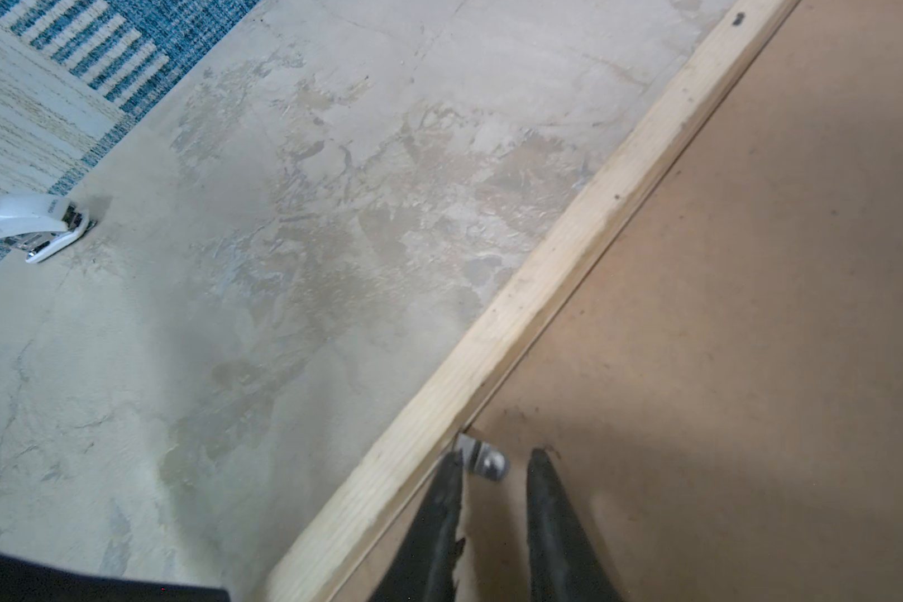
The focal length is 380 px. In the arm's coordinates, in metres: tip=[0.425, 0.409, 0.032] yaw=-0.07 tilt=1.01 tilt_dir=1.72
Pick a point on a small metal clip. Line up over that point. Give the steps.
Small metal clip: at (482, 461)
Going straight down, the gripper lands at: (506, 480)
Error right in the image ≈ -0.006 m
Error up in the image ≈ 0.005 m
Image right, in the arm's axes = (cos(yaw), sin(yaw)) = (cos(-0.07), sin(-0.07)) = (0.998, -0.070)
Image up, in the arm's axes = (-sin(yaw), cos(yaw)) = (0.070, 0.998)
Move = error right × image right + error up × image up = -0.006 × (0.998, -0.070) + 0.005 × (0.070, 0.998) = (-0.006, 0.005) m
New position = tip + move = (0.425, 0.409) + (-0.006, 0.005) = (0.419, 0.414) m
Length of the move = √((-0.006)² + 0.005²) = 0.008 m
Lined up already (within 0.02 m)? 0.008 < 0.02, so yes
